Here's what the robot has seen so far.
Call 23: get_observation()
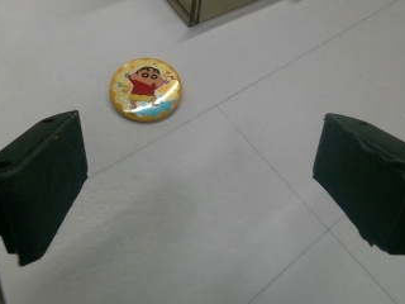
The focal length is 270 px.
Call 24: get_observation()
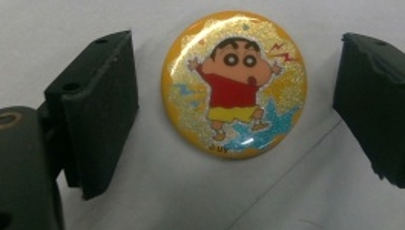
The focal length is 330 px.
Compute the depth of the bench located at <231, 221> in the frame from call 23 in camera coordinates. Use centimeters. Its depth is about 13.9 centimeters.
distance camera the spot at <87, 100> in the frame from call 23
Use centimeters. Roughly 16.1 centimeters from the viewpoint.
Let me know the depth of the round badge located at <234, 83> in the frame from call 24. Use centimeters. The round badge located at <234, 83> in the frame from call 24 sits about 9.6 centimeters away.
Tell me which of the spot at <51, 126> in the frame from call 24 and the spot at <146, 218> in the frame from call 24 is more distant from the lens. It's the spot at <146, 218> in the frame from call 24.
